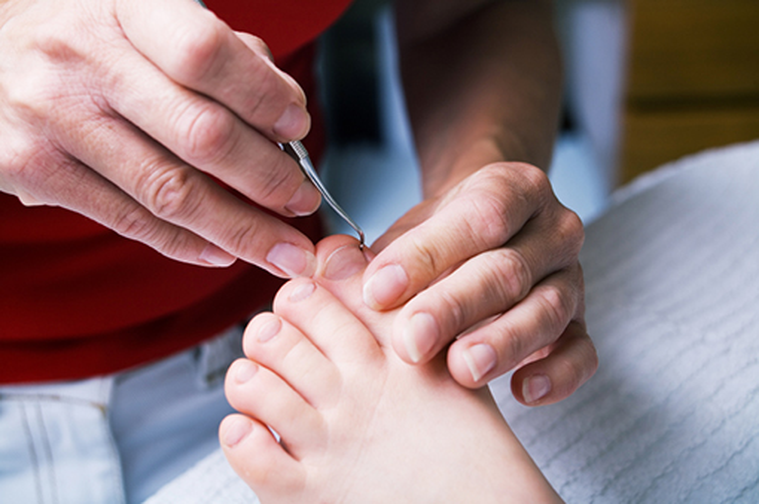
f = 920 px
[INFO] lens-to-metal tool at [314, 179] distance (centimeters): 27.6
